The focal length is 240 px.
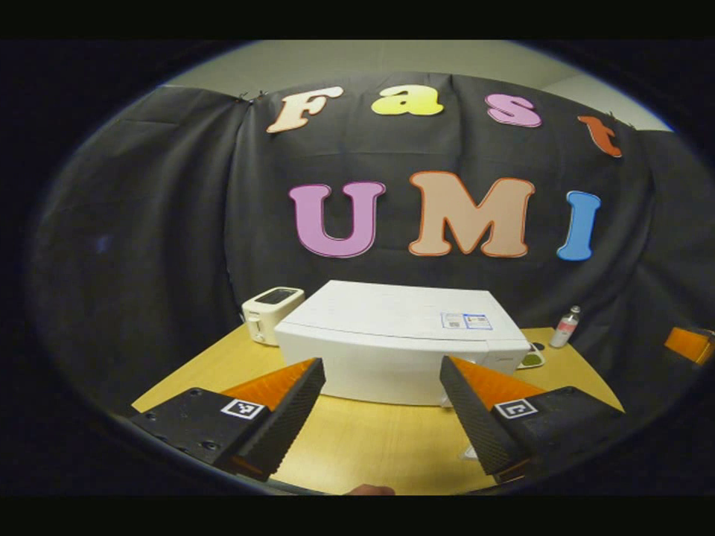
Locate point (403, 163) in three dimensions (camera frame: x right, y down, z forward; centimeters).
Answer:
(12.0, -33.1, 59.2)

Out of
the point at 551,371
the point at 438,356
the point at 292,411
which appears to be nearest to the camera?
the point at 292,411

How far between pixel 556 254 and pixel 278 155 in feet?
3.185

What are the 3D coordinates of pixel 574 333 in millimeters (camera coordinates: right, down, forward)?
(754, 265, 541)

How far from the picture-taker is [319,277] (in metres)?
0.768

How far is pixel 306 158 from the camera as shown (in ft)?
2.211

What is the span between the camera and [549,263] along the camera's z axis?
539mm

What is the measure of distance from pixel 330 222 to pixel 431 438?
0.680 meters

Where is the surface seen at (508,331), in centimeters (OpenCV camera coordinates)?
(24.8, 12.1, 32.4)

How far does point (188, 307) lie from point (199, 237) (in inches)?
11.02

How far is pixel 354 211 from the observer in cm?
67.2

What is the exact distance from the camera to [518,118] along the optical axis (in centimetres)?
45.5

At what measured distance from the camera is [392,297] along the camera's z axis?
1.651 feet

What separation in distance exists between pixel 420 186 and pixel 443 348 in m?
0.483

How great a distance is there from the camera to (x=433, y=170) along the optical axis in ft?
1.882

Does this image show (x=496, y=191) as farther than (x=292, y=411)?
Yes

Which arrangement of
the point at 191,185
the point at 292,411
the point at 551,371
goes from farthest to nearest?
the point at 191,185
the point at 551,371
the point at 292,411

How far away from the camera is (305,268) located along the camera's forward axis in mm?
775

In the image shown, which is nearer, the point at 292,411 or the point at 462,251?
the point at 292,411

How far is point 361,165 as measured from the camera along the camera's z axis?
62.8 cm

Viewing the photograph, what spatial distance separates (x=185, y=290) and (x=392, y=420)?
2.547 feet

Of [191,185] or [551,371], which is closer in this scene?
[551,371]

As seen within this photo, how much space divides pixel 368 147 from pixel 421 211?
0.885 ft
